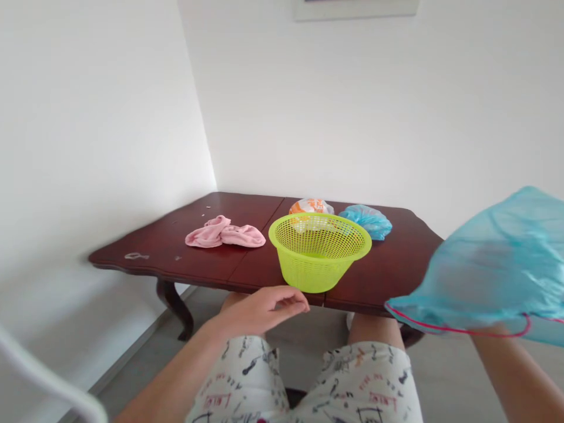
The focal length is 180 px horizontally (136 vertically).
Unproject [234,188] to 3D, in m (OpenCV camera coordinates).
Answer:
(-0.346, -0.221, 1.349)

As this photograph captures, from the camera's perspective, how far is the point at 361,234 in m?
0.463

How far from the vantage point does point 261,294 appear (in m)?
0.356

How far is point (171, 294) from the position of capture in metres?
0.816

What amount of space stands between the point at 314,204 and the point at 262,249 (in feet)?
1.149

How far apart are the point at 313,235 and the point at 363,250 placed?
12.4 cm

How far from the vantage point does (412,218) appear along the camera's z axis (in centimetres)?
99.7

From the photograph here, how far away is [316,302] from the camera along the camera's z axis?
524mm

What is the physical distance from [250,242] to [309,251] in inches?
14.07

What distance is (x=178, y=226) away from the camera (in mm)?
895

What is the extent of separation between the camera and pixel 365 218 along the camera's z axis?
0.765 metres

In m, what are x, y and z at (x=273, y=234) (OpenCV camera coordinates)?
(-0.021, 0.075, 0.457)

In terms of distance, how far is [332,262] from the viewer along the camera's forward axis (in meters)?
0.398

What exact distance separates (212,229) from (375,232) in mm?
670

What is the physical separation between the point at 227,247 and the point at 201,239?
104 millimetres

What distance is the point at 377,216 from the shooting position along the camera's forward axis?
2.554ft

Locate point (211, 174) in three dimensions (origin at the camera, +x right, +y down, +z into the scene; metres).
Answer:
(-0.481, -0.336, 1.268)
